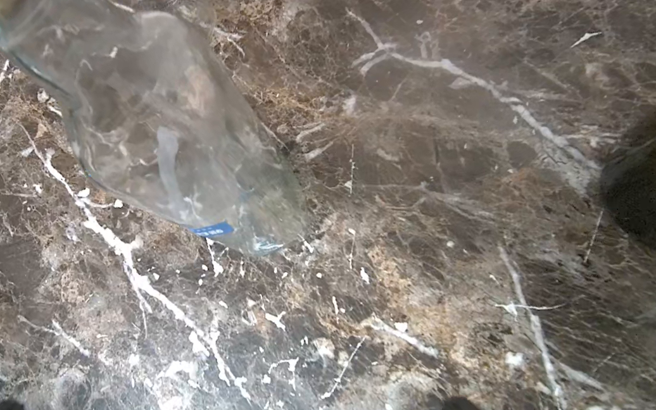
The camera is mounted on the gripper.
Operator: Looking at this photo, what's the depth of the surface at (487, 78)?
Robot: 31.9 centimetres
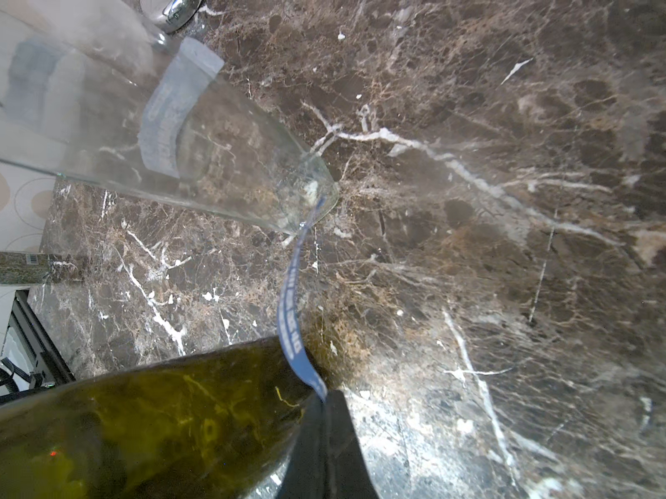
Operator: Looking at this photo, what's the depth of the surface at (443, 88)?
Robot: 18.8 centimetres
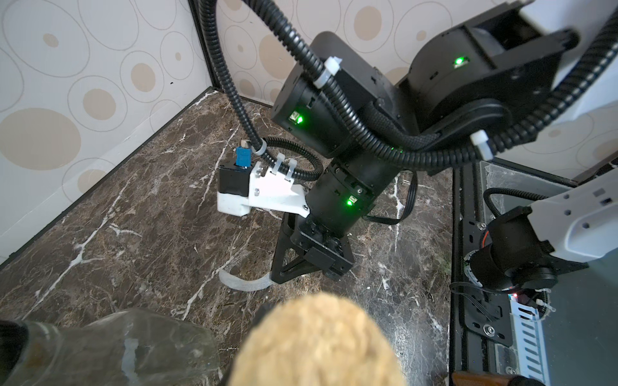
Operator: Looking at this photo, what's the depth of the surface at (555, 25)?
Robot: 11.9 centimetres
